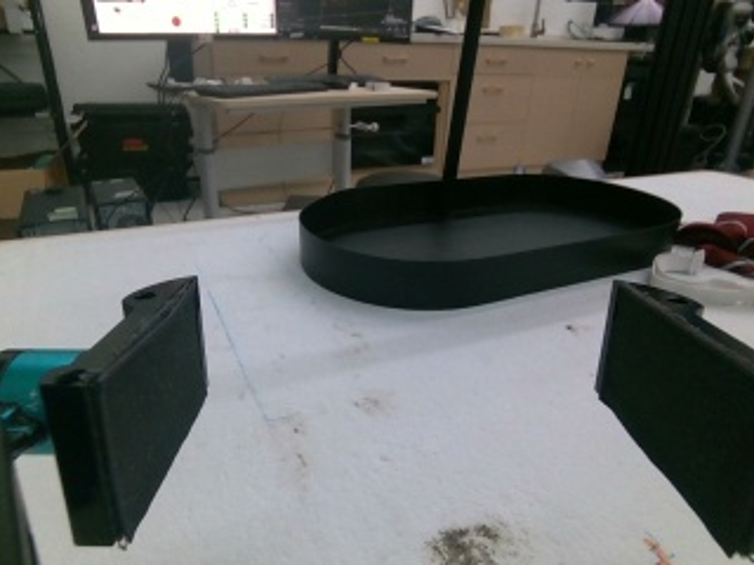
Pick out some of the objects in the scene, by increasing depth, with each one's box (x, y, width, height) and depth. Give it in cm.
black oval tray: [299, 174, 382, 137]; 39.3 cm
black keyboard: [193, 82, 135, 17]; 154.4 cm
black keyboard: [266, 73, 116, 16]; 175.9 cm
small wooden desk: [184, 87, 252, 132]; 189.1 cm
wooden drawer cabinet: [198, 40, 130, 38]; 238.8 cm
wooden drawer cabinet: [474, 47, 61, 28]; 264.3 cm
wooden drawer cabinet: [342, 42, 115, 38]; 266.0 cm
wooden drawer cabinet: [467, 75, 66, 47]; 273.8 cm
wooden drawer cabinet: [459, 122, 66, 50]; 284.1 cm

